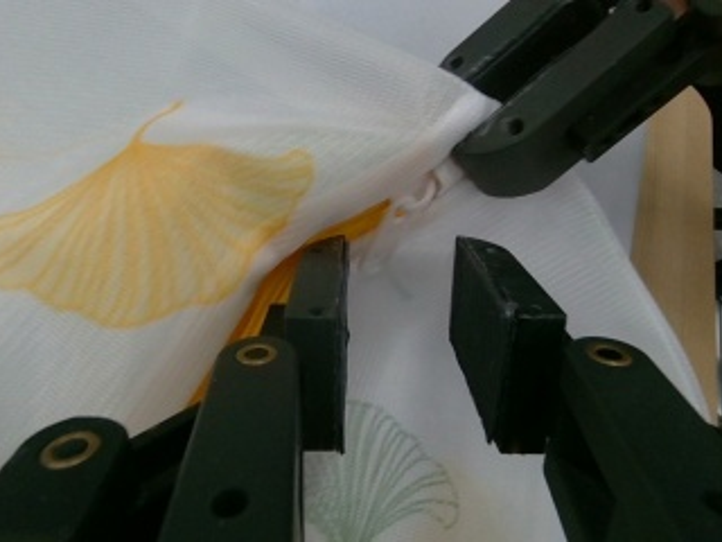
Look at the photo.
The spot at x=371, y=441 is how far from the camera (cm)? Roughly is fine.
13 centimetres

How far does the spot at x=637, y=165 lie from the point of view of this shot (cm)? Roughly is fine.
24 centimetres

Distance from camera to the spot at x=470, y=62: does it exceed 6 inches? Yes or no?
no

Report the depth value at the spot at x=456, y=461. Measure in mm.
133 millimetres

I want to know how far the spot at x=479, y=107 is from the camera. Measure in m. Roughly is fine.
0.10 metres

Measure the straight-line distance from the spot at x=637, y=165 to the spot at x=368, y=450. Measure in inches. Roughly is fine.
8 inches

